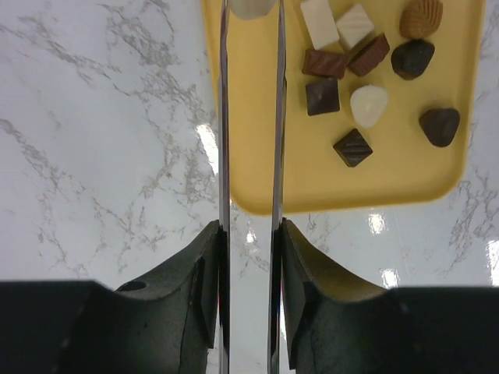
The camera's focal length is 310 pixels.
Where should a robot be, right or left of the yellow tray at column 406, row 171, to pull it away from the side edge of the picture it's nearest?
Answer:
left
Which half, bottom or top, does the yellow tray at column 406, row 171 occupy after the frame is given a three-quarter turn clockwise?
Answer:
top
